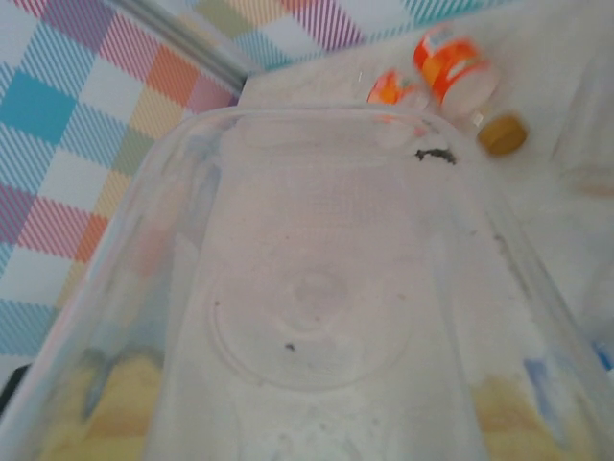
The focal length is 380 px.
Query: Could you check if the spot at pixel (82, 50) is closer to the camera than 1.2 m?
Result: yes
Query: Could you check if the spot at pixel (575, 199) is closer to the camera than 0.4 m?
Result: yes
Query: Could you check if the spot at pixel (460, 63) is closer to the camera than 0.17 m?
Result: no
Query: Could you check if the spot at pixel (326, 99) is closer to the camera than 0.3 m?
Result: no
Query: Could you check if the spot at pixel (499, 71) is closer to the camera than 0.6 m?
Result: yes
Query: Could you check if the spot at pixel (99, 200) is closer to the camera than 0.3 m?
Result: no
